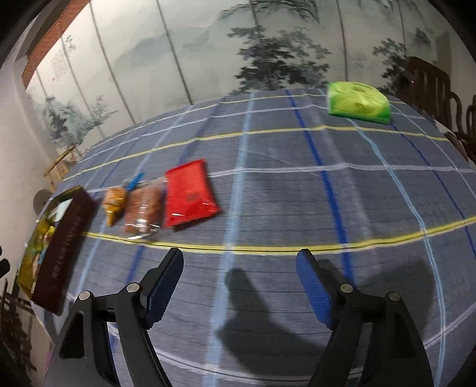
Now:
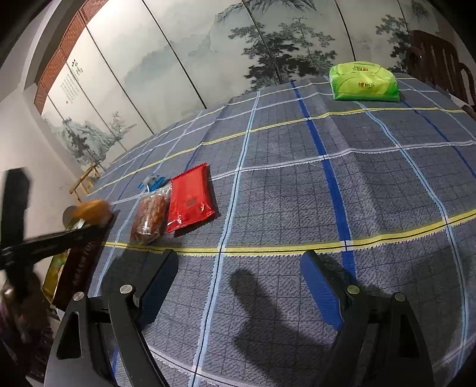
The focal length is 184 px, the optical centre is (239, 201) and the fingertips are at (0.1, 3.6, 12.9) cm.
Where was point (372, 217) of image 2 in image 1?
[365, 225]
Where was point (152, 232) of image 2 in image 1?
[148, 226]
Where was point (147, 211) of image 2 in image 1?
[141, 203]
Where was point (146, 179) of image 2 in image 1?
[134, 169]
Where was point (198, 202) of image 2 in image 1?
[199, 198]
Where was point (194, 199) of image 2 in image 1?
[195, 194]
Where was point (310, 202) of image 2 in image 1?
[311, 208]
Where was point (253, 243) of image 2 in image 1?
[261, 242]
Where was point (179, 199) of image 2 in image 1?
[178, 193]
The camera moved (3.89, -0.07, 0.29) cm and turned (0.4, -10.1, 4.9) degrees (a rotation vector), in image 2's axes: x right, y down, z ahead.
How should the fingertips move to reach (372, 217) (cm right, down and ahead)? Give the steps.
In image 1: (365, 225)
Lens distortion: too large to triangulate
Depth ≈ 11.8 cm
Right of the camera ≈ 10.7 cm
Down from the camera ≈ 1.3 cm
Offset = (right, down, depth) − fingertips = (10.7, 1.3, 11.8) − (0.1, 3.6, 12.9) = (10.6, -2.3, -1.1) cm
Is that point where the fingertips would close? no
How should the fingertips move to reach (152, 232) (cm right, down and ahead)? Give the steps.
In image 1: (148, 226)
Lens distortion: small
Corrected for the turn = (148, 226) rotated by (-0.4, 10.1, -4.9) degrees = (188, 231)
Shift in x = 188 − 152 = 36 px
Pixels from centre = 188 − 239 = -51 px
Depth = (focal length × move right − pixels from centre × move ahead) / shift = (184 × 3.89 − (-51) × 0.29) / 36 = (715.76 − (-14.79)) / 36 = 730.55 / 36 = 20.3 cm
Right of the camera ≈ -10.5 cm
Down from the camera ≈ 3.8 cm
Offset = (right, down, depth) − fingertips = (-10.5, 3.8, 20.3) − (0.1, 3.6, 12.9) = (-10.6, 0.2, 7.4) cm
Is that point where the fingertips would close? no
